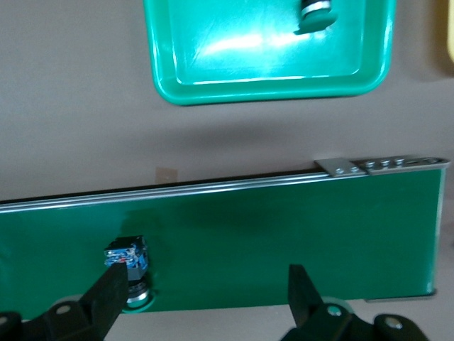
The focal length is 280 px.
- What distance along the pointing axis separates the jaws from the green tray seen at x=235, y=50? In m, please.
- 0.167 metres ahead.
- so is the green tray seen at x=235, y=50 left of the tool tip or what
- Nope
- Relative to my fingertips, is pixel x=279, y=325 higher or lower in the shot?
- In the shot, pixel x=279, y=325 appears lower than the fingertips.
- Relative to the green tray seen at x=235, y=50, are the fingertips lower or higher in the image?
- In the image, the fingertips appear lower than the green tray seen at x=235, y=50.
